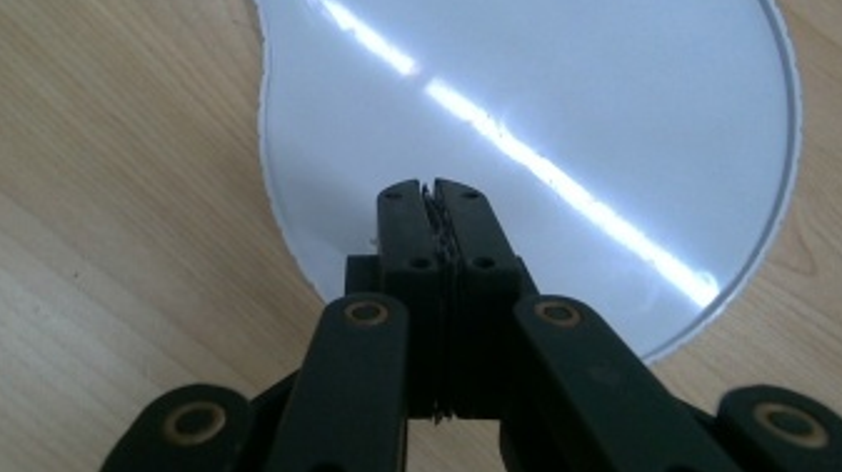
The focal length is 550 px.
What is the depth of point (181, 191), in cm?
18.5
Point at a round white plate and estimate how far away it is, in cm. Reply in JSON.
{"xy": [528, 46], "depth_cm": 17.2}
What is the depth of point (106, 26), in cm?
18.3
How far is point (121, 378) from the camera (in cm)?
18.7
